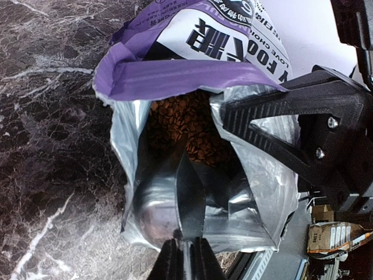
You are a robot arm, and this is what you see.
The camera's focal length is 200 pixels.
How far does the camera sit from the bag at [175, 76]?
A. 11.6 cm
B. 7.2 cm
B. 7.2 cm
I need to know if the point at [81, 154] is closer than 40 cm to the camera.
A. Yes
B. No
A. Yes
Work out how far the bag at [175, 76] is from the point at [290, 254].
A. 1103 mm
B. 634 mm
B. 634 mm
